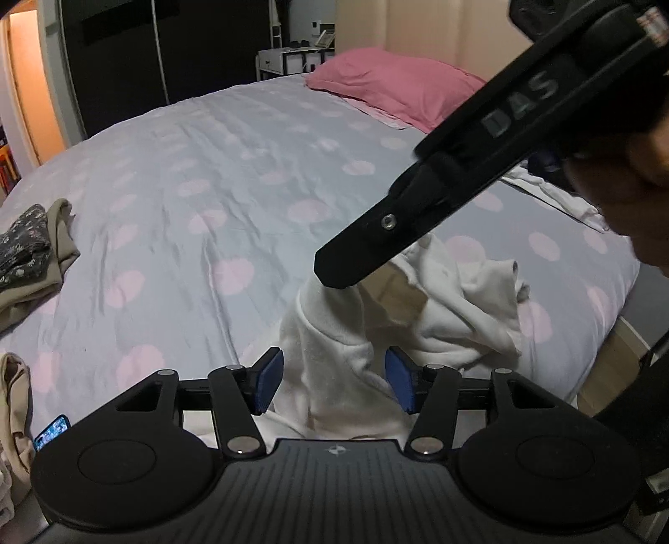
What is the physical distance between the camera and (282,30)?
75.89 inches

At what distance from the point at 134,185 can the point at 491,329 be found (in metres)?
0.771

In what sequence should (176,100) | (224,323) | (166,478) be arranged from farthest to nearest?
1. (176,100)
2. (224,323)
3. (166,478)

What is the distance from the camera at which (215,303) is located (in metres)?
0.366

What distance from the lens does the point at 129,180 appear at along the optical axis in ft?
2.051

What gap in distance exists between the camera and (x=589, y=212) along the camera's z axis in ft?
1.630

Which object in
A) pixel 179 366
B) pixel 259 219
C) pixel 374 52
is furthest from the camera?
pixel 374 52

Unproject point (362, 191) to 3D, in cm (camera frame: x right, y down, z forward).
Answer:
(4.9, -16.0, 55.6)

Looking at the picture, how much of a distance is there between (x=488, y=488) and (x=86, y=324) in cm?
47.8

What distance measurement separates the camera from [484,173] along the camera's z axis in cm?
6.3

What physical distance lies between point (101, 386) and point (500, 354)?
472mm

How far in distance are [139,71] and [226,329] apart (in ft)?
7.713

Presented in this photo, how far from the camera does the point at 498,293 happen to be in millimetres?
314

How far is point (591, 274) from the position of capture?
41.7 cm

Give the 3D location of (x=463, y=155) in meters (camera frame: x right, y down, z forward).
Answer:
(0.030, -0.029, 0.065)

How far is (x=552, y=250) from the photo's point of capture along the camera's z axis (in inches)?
17.99

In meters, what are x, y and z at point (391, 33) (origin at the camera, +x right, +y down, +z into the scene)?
(0.264, -1.177, 1.130)

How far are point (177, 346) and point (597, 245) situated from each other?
752mm

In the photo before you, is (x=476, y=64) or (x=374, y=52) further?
(x=374, y=52)

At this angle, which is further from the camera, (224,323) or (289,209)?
(289,209)

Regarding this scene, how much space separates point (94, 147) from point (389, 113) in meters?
1.143

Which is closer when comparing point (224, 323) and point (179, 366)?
point (179, 366)

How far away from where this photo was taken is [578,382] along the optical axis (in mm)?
297
